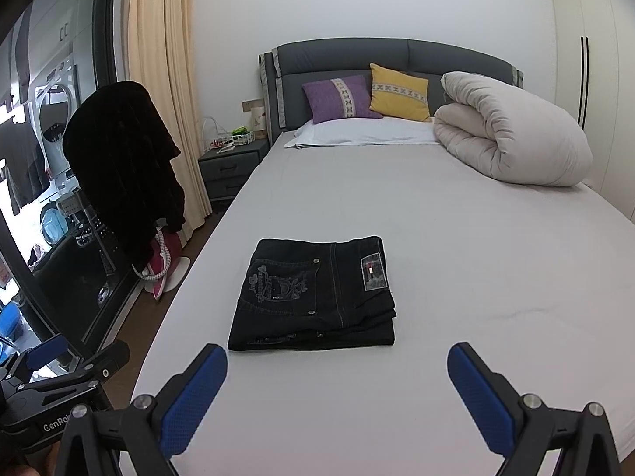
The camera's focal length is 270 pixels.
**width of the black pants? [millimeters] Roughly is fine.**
Just about 250 mm.

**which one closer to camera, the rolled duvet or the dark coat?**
The rolled duvet, I think.

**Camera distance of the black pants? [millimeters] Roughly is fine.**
It's about 432 mm away.

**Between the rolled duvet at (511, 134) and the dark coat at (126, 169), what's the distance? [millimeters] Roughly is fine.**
My estimate is 1688 mm.

